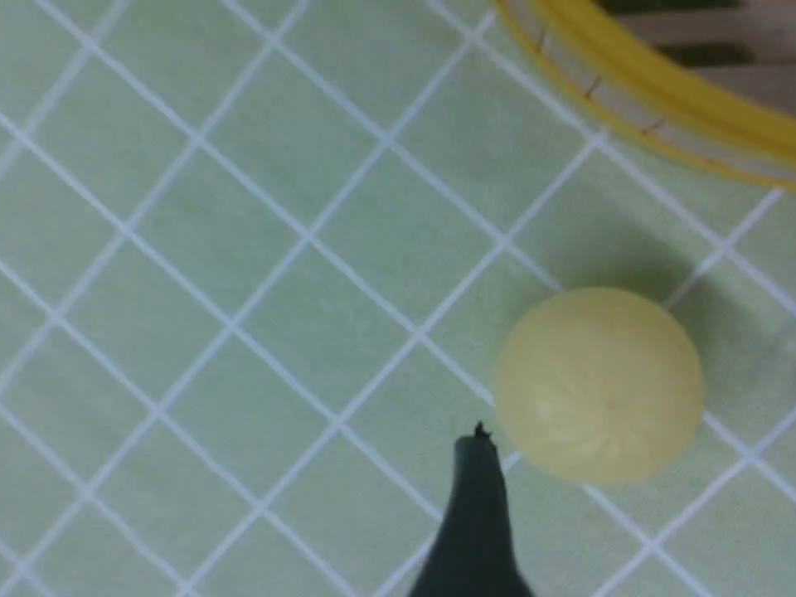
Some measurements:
Operator: the yellow bun at pixel 599,384, width
Measure in cm. Just the number.
Robot: 5.2
Operator: For this image, determine the depth of the yellow bun at pixel 599,384. Measure in cm. Just the number.
Robot: 18.9
